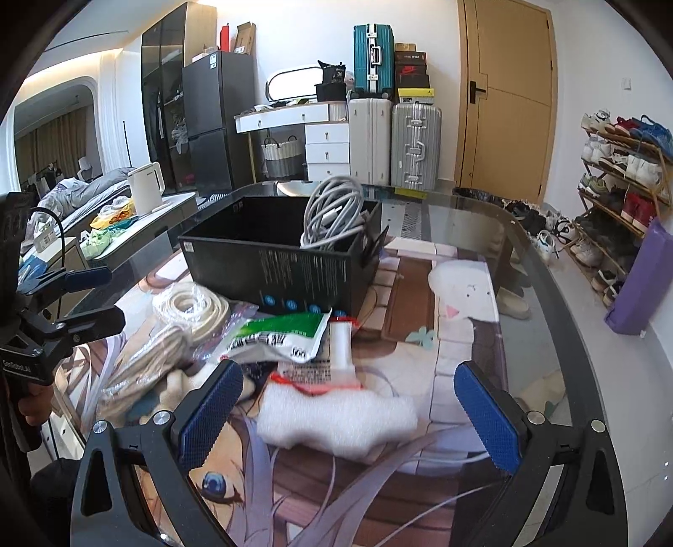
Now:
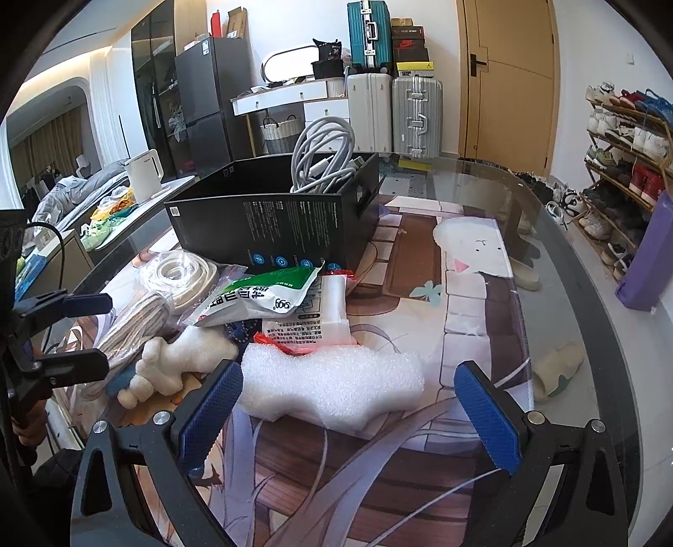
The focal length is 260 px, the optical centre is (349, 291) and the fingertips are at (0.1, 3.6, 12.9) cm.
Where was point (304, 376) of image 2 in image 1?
[318, 413]
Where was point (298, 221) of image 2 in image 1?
[310, 272]
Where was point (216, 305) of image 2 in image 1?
[237, 347]
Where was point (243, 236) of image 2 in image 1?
[256, 279]
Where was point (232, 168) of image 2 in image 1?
[241, 203]
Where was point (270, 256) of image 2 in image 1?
[281, 298]
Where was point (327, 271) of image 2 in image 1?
[334, 317]
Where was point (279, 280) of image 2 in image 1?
[293, 327]
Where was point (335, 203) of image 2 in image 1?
[346, 261]
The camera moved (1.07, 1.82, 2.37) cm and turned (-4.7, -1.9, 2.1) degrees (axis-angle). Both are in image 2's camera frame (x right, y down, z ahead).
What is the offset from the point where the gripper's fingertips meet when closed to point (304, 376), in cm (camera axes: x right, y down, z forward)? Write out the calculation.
In image 1: (318, 413)
Lens distortion: small
With the camera's turn undone = (318, 413) rotated by (4.7, 1.9, -2.1) degrees = (332, 388)
Shift in x = 332 - 304 = 28 px
Pixels from centre = 332 - 349 = -17 px
Depth = (focal length · move right - pixels from centre · move ahead) / shift = (260 · 1.07 - (-17) · 2.37) / 28 = (278.2 - (-40.29)) / 28 = 318.49 / 28 = 11.4 cm
Right of the camera ≈ -2.1 cm
Down from the camera ≈ 3.9 cm
Offset = (right, down, depth) - fingertips = (-2.1, 3.9, 11.4) - (0.1, 3.6, 12.9) = (-2.2, 0.3, -1.5) cm
Is that point where the fingertips would close? maybe
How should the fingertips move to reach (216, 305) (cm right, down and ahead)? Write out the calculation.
In image 1: (237, 347)
Lens distortion: too large to triangulate
Estimated depth ≈ 13.8 cm
Right of the camera ≈ -7.8 cm
Down from the camera ≈ 0.8 cm
Offset = (right, down, depth) - fingertips = (-7.8, 0.8, 13.8) - (0.1, 3.6, 12.9) = (-7.9, -2.8, 0.9) cm
Is that point where the fingertips would close? no
